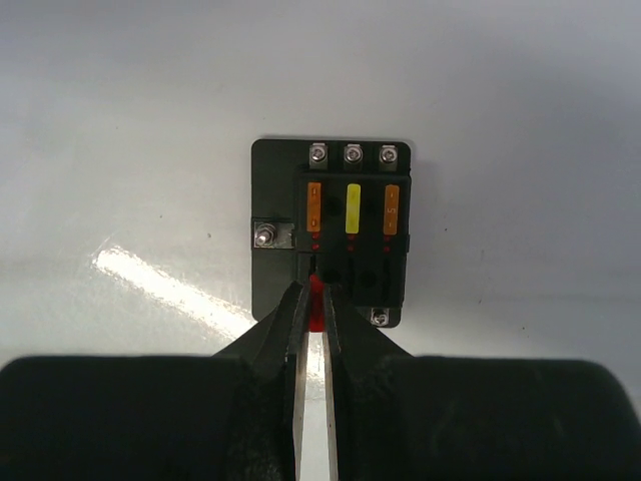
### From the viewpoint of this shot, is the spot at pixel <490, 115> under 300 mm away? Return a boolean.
True

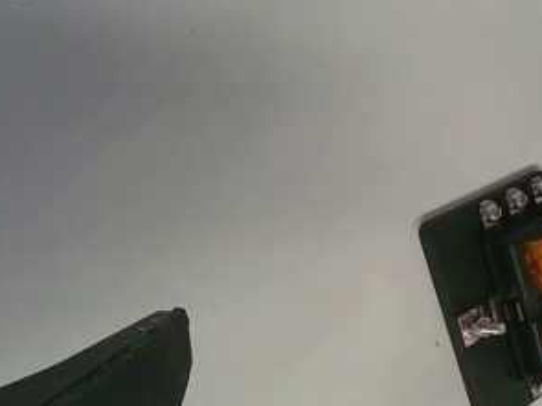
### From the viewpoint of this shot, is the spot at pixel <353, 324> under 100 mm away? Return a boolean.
False

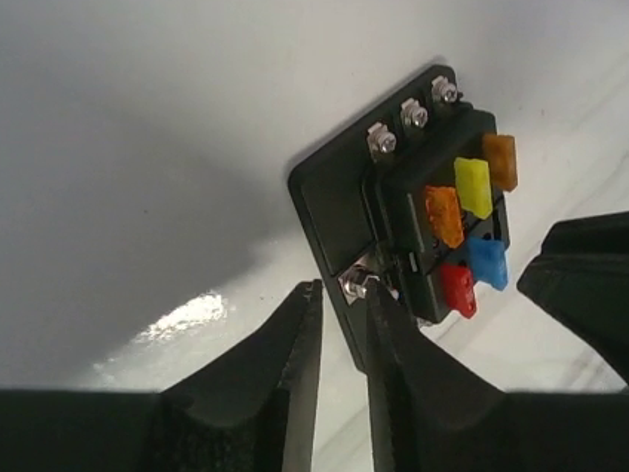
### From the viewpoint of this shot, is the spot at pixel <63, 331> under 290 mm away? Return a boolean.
True

